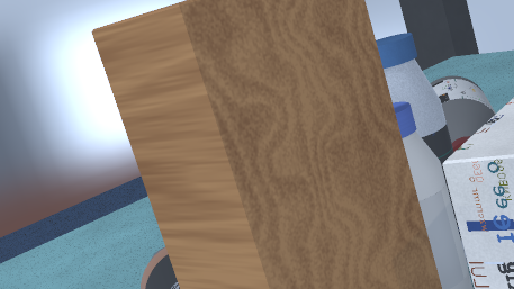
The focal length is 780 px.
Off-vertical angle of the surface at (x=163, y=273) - 59 deg
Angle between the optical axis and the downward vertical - 78 deg
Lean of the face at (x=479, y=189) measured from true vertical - 0 deg
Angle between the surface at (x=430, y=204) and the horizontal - 90 deg
